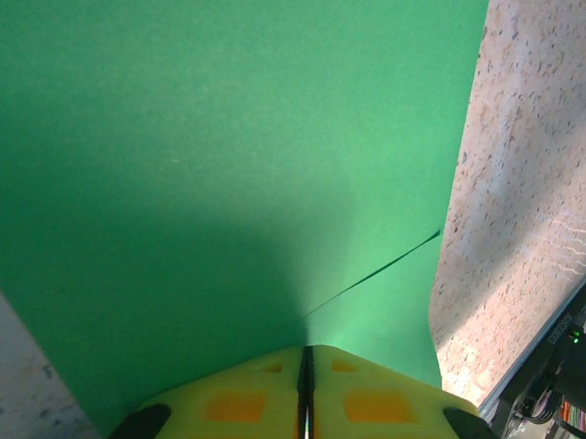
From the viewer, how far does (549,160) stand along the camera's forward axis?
0.551 feet

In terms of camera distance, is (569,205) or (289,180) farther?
(569,205)

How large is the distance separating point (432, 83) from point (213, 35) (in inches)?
2.27

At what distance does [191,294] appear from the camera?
0.065 m

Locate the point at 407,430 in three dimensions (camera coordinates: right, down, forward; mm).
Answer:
(17, 31, 56)

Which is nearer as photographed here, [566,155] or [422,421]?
[422,421]

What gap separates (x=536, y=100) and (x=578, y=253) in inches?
8.89

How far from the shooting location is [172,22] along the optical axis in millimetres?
49

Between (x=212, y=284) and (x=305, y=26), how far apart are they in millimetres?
45

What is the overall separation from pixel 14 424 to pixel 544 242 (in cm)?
24.1

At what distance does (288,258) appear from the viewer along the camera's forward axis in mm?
78

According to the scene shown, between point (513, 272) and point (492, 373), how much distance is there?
9.0 centimetres

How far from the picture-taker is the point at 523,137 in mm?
139

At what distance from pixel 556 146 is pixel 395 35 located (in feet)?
0.434

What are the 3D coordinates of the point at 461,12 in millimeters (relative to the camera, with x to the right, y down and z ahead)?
(39, -47, 88)

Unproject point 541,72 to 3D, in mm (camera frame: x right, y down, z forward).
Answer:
(84, -50, 129)

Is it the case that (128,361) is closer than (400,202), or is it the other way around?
(128,361)

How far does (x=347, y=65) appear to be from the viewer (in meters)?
0.071

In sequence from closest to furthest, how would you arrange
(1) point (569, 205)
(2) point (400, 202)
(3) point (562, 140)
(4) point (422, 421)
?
(4) point (422, 421)
(2) point (400, 202)
(3) point (562, 140)
(1) point (569, 205)

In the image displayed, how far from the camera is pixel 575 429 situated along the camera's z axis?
1.154 feet

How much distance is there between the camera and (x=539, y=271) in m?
0.231

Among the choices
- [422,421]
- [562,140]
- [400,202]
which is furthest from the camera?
[562,140]

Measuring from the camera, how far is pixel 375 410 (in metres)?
0.067
